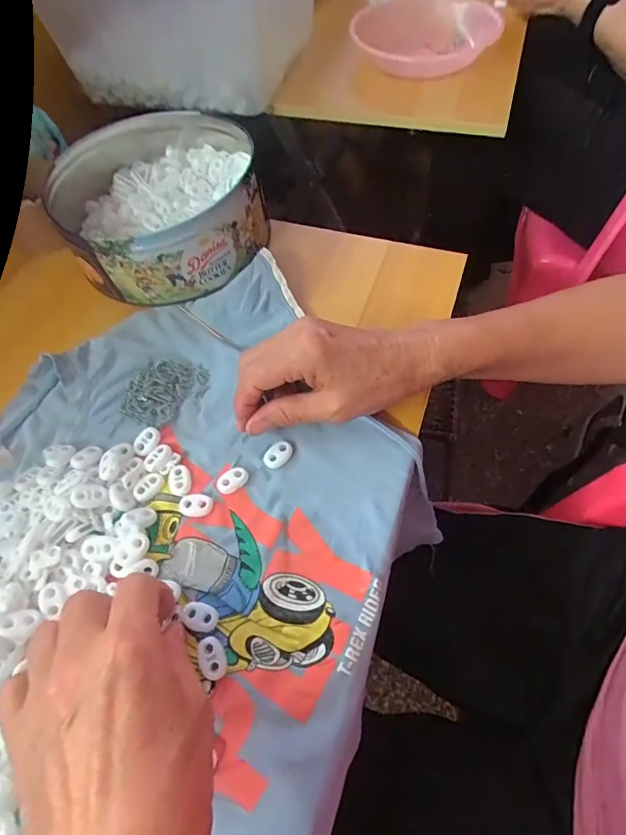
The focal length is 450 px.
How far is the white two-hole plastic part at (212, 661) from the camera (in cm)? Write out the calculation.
Edge pixels: (208, 636), (215, 681)
True size ≈ 2.6 cm
Apparent size = √((215 - 208)² + (681 - 636)²) = 46 px
Distance = focal length × true size / apparent size = 450 × 2.6 / 46 = 25.4 cm
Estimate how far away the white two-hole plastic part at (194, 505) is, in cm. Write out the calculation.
Edge pixels: (179, 505), (213, 505)
True size ≈ 2.4 cm
Apparent size = 213 - 179 = 34 px
Distance = focal length × true size / apparent size = 450 × 2.4 / 34 = 31.8 cm
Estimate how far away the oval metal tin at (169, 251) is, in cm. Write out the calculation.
Edge pixels: (44, 207), (264, 207)
True size ≈ 21.6 cm
Apparent size = 264 - 44 = 220 px
Distance = focal length × true size / apparent size = 450 × 21.6 / 220 = 44.2 cm
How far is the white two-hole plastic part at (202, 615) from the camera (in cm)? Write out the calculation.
Edge pixels: (180, 617), (219, 617)
True size ≈ 2.3 cm
Apparent size = 219 - 180 = 39 px
Distance = focal length × true size / apparent size = 450 × 2.3 / 39 = 26.5 cm
